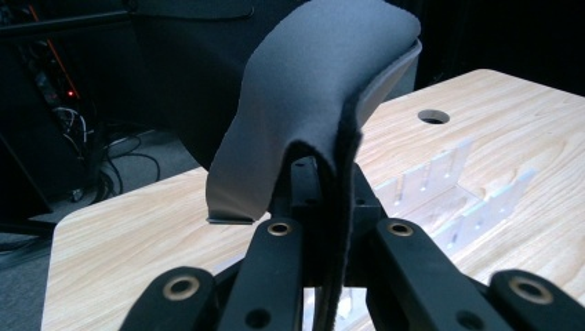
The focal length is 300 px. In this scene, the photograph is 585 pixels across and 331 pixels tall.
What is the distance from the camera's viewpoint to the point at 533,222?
0.312 m

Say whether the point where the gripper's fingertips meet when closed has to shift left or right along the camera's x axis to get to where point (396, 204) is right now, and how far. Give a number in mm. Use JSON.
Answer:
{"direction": "right", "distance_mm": 97}

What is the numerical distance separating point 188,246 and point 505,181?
1.247 ft

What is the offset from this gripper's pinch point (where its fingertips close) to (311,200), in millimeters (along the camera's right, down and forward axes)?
(-4, 2, -29)

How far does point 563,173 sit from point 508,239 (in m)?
0.151

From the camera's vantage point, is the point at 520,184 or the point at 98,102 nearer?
the point at 520,184

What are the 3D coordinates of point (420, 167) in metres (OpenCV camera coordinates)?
(0.124, 0.002, 0.292)

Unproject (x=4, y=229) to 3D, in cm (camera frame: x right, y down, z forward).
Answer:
(-91.9, 20.4, 95.1)

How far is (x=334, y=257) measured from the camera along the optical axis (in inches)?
2.97

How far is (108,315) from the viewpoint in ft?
0.865

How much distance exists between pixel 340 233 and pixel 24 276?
1.334 m

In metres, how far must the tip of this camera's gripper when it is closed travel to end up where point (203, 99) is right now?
0.070

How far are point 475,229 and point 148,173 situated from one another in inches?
55.19

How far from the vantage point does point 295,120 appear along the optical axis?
7.7 cm

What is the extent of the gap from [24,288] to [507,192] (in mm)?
1311

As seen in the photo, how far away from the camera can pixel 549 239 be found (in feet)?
0.968

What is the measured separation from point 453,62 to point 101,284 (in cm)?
124.3

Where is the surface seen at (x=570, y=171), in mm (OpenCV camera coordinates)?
(344, 7, 368)

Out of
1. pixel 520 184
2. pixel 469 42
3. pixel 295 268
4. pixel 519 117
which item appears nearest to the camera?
pixel 295 268

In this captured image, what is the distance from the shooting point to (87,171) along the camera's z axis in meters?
1.262

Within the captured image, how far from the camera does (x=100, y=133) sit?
4.874 feet

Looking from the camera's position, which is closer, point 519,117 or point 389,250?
point 389,250

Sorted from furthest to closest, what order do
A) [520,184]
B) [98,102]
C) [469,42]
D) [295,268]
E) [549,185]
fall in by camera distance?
[98,102], [469,42], [549,185], [520,184], [295,268]

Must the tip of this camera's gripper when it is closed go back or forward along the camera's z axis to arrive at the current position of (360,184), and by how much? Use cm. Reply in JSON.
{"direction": "back", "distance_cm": 2.0}

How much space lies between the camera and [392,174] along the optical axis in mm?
386

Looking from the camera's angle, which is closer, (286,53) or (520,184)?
(286,53)

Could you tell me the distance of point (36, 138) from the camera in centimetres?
107.1
